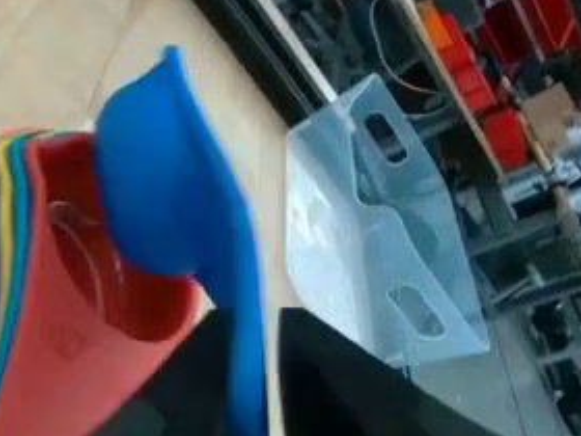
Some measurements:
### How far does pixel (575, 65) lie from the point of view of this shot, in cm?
382.5 cm

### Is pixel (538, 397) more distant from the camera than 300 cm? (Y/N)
Y

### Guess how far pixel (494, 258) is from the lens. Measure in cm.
363.0 cm

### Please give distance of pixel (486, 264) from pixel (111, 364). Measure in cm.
378.2 cm

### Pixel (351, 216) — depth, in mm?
416 mm

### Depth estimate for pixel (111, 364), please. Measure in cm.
13.7 cm

